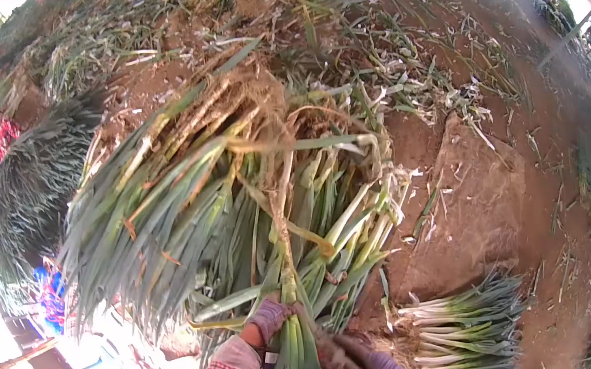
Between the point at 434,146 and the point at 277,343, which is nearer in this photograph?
the point at 277,343

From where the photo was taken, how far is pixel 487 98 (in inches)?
64.36

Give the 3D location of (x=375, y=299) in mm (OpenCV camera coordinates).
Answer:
(440, 616, 1196)

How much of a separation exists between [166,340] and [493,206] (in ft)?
7.621

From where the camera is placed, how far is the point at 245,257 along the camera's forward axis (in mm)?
666

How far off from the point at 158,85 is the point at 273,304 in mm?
1801

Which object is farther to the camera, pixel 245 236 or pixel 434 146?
pixel 434 146

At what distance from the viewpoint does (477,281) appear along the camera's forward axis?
45.39 inches

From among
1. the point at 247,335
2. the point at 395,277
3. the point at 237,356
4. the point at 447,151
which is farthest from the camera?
the point at 447,151

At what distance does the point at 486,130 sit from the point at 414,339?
164.3cm

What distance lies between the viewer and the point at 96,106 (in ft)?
4.747

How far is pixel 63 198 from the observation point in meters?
1.301

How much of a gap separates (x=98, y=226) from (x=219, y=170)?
43.1cm

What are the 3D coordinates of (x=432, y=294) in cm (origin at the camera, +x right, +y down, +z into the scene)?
(82.5, 63.4, 120.6)

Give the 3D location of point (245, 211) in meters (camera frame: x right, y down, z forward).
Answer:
(-0.142, 0.076, 0.702)

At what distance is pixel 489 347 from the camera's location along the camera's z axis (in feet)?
2.632

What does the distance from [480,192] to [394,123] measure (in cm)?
78.9

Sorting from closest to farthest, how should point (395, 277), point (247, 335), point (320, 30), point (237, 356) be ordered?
point (237, 356)
point (247, 335)
point (395, 277)
point (320, 30)

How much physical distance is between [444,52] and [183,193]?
2340 mm

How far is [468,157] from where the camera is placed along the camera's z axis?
4.761 ft

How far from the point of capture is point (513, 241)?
1.270 metres

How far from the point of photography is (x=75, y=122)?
4.538 feet

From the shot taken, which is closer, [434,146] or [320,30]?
[434,146]
